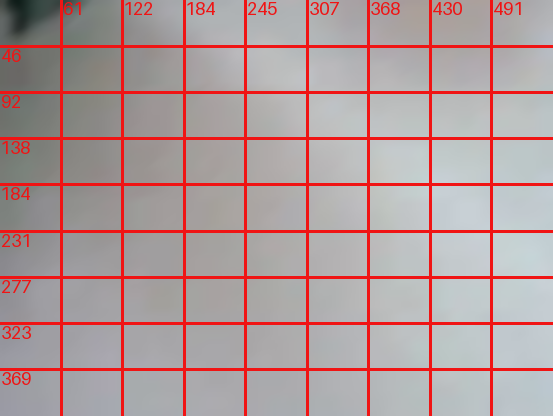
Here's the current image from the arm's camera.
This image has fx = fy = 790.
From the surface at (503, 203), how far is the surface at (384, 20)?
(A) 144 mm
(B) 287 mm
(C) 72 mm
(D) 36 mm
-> D
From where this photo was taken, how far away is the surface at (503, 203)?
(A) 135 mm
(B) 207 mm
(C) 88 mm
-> A
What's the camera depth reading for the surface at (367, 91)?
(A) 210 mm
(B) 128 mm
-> B
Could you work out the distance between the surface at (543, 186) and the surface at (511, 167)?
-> 7 mm.
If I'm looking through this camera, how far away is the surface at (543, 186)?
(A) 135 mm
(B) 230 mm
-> A
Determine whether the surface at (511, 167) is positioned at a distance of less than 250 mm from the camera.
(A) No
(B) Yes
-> B
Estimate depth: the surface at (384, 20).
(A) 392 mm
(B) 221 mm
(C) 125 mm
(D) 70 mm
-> C
